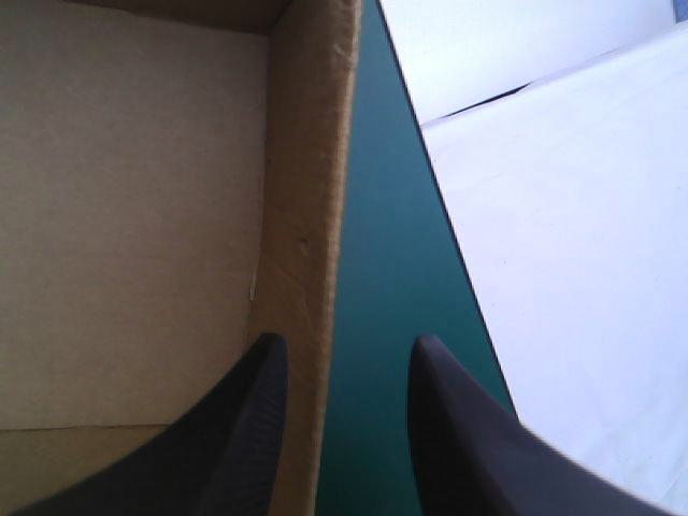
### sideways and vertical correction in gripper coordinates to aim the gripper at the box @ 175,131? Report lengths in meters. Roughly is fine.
0.08 m left and 0.03 m up

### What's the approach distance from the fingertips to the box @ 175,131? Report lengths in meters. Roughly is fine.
0.13 m

